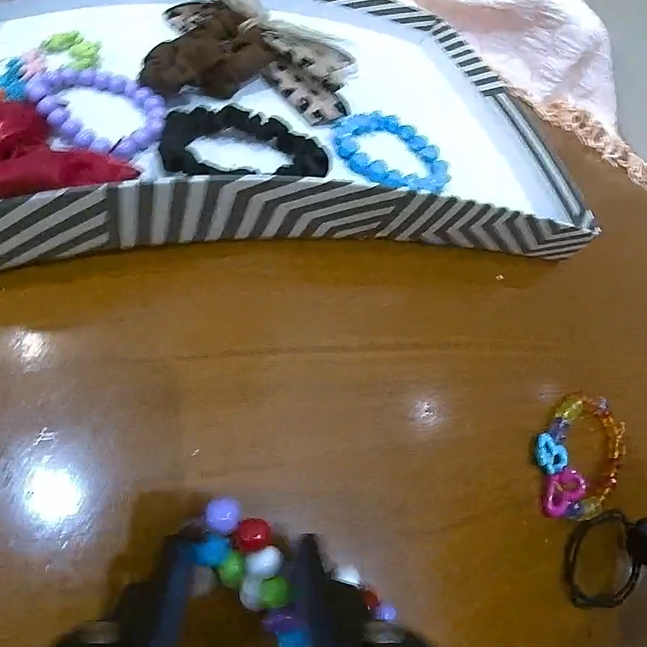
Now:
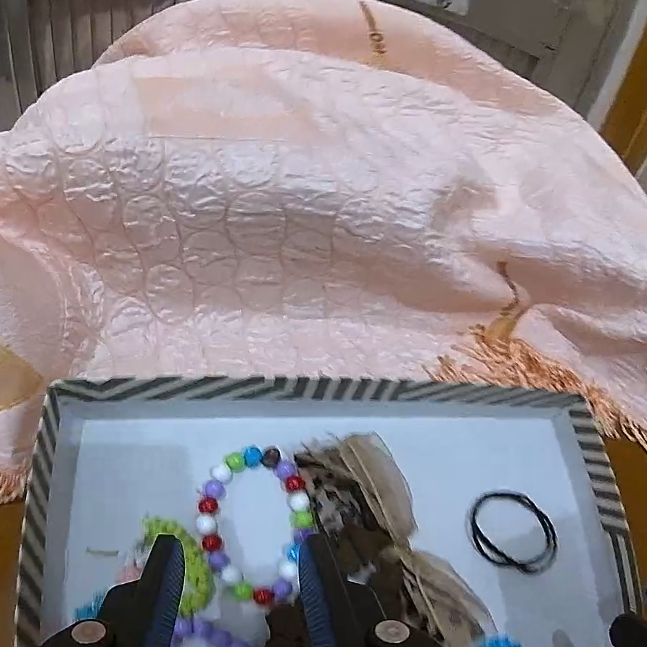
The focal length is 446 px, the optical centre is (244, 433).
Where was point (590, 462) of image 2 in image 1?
[457, 56]
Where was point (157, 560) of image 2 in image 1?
on the gripper
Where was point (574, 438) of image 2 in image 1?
[440, 48]
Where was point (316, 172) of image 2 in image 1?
out of view
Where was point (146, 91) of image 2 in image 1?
out of view
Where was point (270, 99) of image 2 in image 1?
out of view
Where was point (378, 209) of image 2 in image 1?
out of view
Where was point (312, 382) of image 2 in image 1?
out of view
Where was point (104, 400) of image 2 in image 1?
out of view
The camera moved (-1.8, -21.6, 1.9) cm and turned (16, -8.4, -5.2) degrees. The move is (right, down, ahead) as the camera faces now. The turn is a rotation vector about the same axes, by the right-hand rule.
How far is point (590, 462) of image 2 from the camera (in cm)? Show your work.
Same point in image 1: (457, 56)
Lens distortion: too large to triangulate
Depth ≈ 23.1 cm
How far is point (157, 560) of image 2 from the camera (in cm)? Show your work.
Same point in image 1: it moves with the camera, so can't triangulate
Depth ≈ 10.5 cm
